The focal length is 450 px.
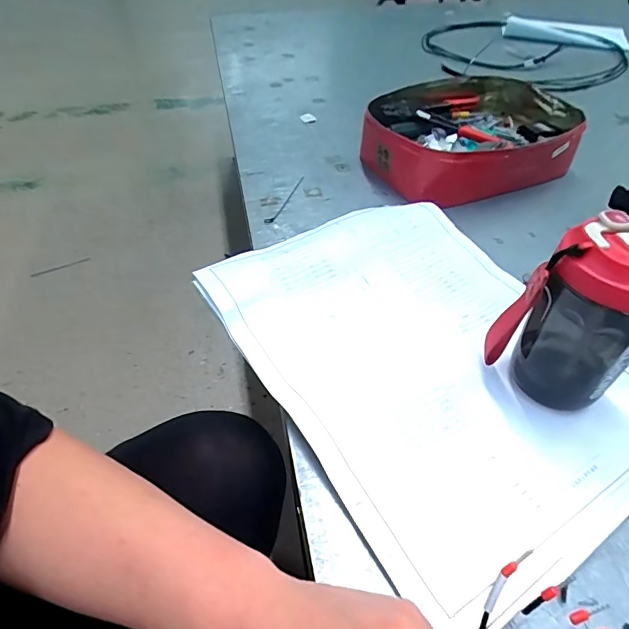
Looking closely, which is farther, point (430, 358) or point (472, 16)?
point (472, 16)

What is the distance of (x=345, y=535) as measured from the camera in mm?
318

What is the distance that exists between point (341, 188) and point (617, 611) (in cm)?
53.4

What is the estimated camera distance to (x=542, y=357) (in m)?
0.386

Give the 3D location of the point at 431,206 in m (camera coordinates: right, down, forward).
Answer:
(0.147, -0.136, 0.562)

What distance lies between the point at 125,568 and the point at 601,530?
31.1 cm

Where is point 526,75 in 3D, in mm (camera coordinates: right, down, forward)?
(485, -547, 1023)

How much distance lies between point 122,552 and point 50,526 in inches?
1.82

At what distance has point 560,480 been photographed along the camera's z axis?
342 mm

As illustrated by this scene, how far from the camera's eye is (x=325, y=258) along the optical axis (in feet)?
1.621

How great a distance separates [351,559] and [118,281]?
1015 mm

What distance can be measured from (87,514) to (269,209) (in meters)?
0.436

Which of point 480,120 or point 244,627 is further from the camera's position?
point 480,120

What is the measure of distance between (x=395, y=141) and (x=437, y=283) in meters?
0.246

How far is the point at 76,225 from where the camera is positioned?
1255mm

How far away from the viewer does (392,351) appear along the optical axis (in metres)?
0.427

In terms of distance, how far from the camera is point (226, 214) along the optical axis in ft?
4.416

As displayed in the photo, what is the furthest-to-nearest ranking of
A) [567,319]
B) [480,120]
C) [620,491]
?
[480,120] > [567,319] > [620,491]

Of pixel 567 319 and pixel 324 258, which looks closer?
pixel 567 319

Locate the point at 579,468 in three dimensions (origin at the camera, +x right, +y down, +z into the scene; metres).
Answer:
(0.206, 0.119, 0.348)

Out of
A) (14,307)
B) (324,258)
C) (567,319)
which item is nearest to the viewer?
(567,319)

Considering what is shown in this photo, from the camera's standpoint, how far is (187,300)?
1085mm

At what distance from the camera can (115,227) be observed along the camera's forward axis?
1.278m
